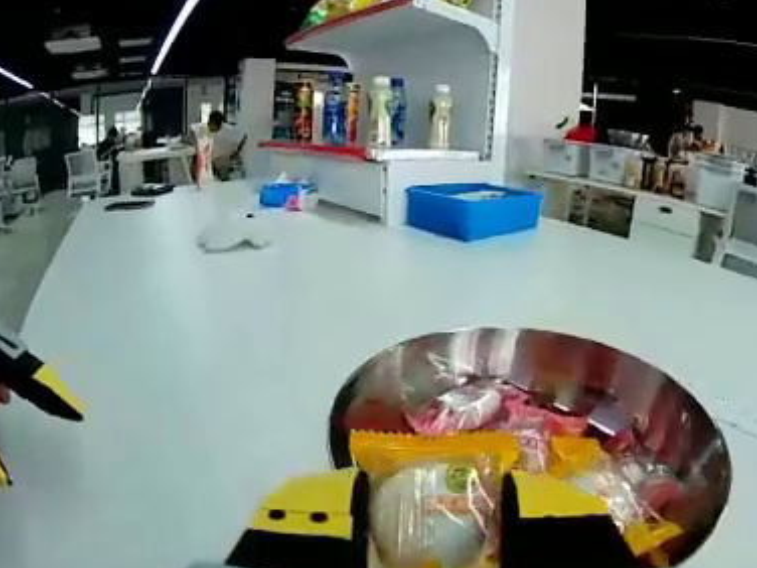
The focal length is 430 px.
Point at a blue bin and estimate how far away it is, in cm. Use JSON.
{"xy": [472, 208], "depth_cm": 83.8}
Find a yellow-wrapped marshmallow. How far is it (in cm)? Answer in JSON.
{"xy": [433, 540], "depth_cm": 8.9}
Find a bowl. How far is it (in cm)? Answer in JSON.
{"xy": [371, 383], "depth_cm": 23.1}
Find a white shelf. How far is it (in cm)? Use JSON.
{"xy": [419, 29], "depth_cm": 100.0}
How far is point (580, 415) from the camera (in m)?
0.234
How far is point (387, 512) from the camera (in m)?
0.095
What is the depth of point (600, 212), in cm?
274.3
